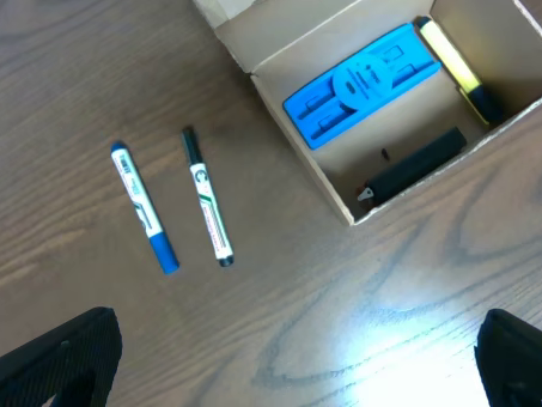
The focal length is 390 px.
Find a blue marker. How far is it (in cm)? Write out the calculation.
Position in the image: (120, 155)
Endpoints: (115, 143), (173, 271)
Apparent size = sqrt((173 - 115)^2 + (271 - 143)^2) = 141 px
True size: about 14.0 cm
Depth = focal length * true size / apparent size = 390 * 14.0 / 141 = 38.7 cm
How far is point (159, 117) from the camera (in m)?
0.40
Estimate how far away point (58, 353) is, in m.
0.07
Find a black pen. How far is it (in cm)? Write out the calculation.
Position in the image: (208, 201)
Endpoints: (184, 129), (228, 265)
Apparent size = sqrt((228 - 184)^2 + (265 - 129)^2) = 143 px
True size: about 13.9 cm
Depth = focal length * true size / apparent size = 390 * 13.9 / 143 = 37.9 cm
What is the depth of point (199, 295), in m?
0.37
